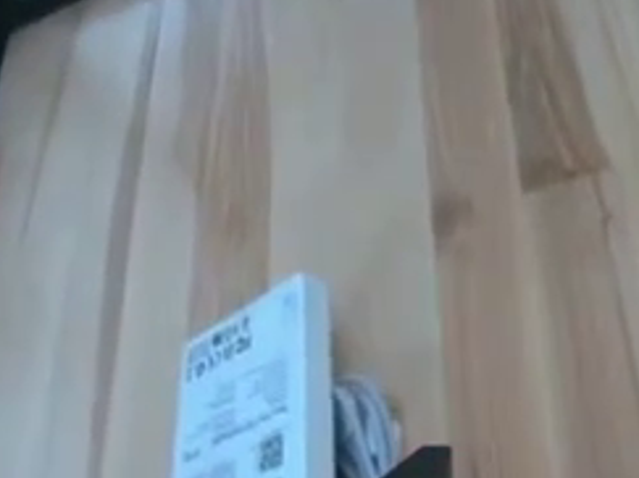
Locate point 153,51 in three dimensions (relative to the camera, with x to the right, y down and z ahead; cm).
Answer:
(-9.8, -11.5, 57.8)

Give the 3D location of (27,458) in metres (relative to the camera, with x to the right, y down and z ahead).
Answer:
(-0.142, 0.110, 0.450)

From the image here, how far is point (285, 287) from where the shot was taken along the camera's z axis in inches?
14.43

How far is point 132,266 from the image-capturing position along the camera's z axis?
1.581 feet

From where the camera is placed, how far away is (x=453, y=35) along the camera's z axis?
442 mm

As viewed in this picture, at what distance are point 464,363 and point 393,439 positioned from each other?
0.139ft

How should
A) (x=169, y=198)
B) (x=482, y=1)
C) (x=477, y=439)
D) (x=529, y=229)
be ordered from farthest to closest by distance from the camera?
(x=169, y=198) > (x=482, y=1) > (x=529, y=229) > (x=477, y=439)

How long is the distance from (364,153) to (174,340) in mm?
130

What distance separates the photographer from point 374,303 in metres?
0.382

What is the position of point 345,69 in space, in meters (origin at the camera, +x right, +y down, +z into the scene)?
(0.016, -0.089, 0.473)

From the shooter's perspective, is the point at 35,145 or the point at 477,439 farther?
the point at 35,145

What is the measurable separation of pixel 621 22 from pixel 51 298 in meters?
0.334

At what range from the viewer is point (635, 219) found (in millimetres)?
332

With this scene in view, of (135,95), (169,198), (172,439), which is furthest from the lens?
(135,95)

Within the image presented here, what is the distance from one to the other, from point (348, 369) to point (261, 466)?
0.204ft

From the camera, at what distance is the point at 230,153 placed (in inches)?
19.17

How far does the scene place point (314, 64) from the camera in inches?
19.26

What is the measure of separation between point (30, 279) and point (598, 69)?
0.336 metres

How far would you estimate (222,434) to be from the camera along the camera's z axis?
1.174 feet

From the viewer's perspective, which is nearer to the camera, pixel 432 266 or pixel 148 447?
pixel 432 266

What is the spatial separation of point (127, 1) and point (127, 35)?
0.036m

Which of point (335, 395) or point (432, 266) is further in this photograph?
point (432, 266)

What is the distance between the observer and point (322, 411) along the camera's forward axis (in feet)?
1.086
